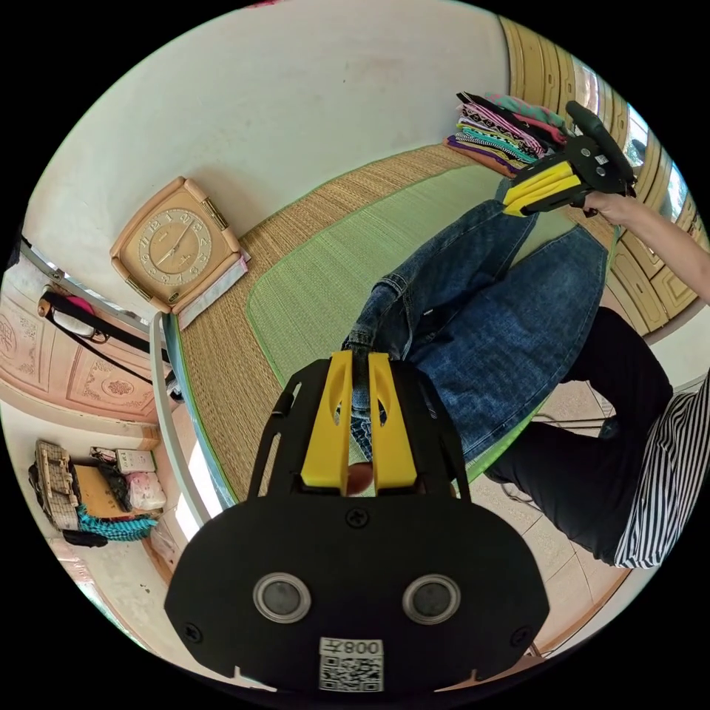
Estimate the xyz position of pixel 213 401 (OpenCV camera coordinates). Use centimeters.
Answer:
(-40.0, 10.8, 48.8)

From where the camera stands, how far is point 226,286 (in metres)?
0.574

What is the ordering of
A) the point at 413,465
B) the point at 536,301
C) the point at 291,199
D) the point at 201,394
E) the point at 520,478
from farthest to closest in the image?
the point at 291,199, the point at 201,394, the point at 536,301, the point at 520,478, the point at 413,465

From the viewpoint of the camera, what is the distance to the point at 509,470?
33.8 centimetres

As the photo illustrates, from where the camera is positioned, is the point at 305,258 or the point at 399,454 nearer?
the point at 399,454

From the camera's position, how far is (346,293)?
50.1 centimetres

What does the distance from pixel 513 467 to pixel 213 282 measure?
993mm

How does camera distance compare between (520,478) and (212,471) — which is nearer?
(520,478)

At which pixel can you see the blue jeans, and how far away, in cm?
(488, 325), 39.7 cm

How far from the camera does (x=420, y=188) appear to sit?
0.580 meters

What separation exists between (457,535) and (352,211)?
77.5 cm

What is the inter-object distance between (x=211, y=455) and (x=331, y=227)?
0.752 m

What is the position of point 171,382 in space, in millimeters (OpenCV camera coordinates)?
(-817, 90, 687)

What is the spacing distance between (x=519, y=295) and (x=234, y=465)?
32.46 inches

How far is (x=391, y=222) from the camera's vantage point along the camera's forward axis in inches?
21.49

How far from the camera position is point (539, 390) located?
34.2cm

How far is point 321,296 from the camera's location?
512 mm

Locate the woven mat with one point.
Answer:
(318, 281)

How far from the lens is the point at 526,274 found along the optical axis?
418 mm
